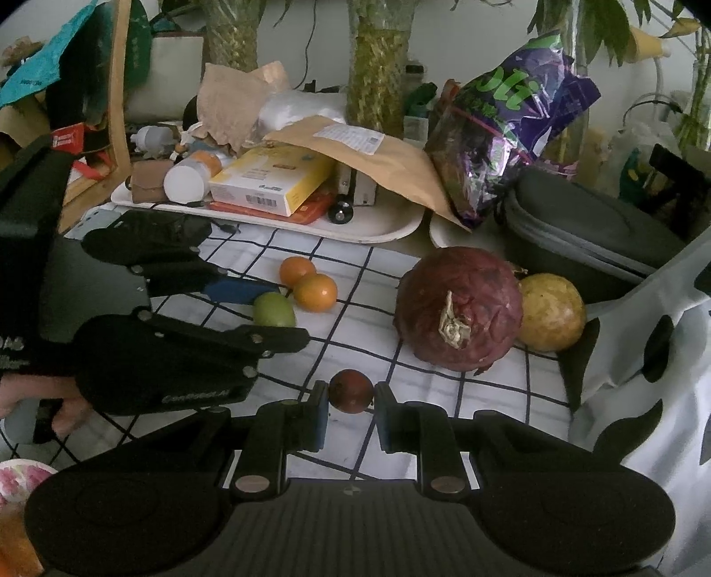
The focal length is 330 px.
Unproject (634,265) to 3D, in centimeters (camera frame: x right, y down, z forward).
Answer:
(20.9, -3.2, 17.8)

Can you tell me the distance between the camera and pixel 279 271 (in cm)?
25.3

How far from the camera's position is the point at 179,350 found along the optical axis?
133 millimetres

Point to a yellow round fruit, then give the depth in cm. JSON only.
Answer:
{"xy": [551, 311], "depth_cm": 18.8}

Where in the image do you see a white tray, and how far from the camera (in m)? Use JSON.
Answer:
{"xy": [381, 229], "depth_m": 0.303}

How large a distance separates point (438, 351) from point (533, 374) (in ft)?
0.27

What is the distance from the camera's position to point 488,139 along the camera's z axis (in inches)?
9.84

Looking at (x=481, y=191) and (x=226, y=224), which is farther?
(x=226, y=224)

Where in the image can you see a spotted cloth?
(644, 377)

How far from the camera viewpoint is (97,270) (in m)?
0.14

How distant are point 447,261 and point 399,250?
0.364 ft

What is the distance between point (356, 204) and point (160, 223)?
0.21 metres

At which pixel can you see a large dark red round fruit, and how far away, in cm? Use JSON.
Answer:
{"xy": [459, 308], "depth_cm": 16.3}

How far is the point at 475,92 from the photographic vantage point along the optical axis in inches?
9.48

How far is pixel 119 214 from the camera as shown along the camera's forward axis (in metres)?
0.34

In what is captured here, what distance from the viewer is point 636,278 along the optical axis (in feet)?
0.59

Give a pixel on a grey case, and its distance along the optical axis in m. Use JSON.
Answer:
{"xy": [578, 231], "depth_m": 0.196}

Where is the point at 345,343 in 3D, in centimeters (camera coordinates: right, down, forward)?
(-0.4, 2.3, 22.0)

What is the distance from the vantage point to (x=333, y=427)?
0.587 feet

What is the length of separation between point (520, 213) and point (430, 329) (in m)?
0.13

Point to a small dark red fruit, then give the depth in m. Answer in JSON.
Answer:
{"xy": [350, 390], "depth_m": 0.140}

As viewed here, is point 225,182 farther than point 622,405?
Yes

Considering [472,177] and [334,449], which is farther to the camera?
[472,177]
